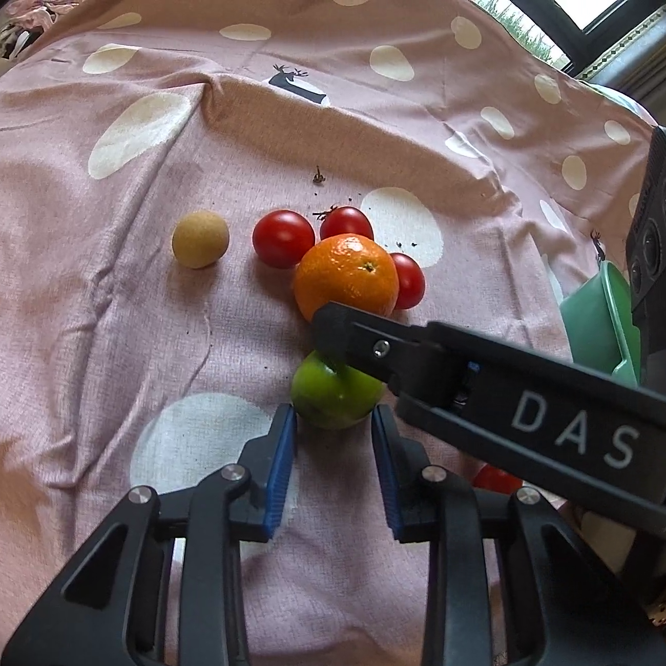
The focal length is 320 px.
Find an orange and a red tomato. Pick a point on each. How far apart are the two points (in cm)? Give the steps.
Orange: at (347, 269), depth: about 11.9 cm
Red tomato: at (284, 234), depth: about 13.4 cm
Difference in the image plane: about 3.3 cm
Depth difference = 13.4 - 11.9 = 1.5 cm
Total distance = sqrt(difference in the image plane^2 + depth difference^2) = sqrt(3.3^2 + 1.5^2) = 3.6 cm
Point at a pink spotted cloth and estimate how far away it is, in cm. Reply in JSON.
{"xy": [87, 368], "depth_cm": 7.8}
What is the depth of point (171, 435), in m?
0.103
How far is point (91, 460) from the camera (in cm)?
6.9
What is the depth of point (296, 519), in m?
0.109
